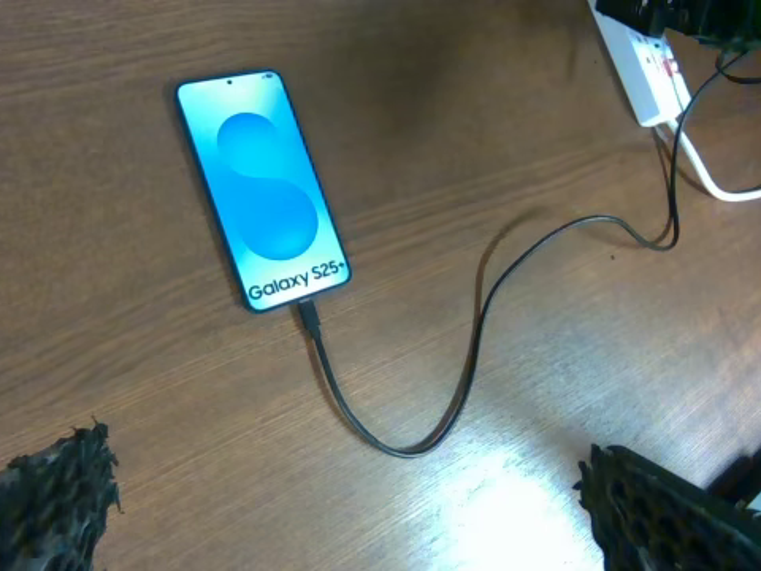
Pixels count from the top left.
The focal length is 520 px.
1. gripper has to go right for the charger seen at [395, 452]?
yes
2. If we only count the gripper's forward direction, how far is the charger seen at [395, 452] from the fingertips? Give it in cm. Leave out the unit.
19.8
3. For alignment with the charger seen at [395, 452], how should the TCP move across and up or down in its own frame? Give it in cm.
right by 2.7, down by 18.6
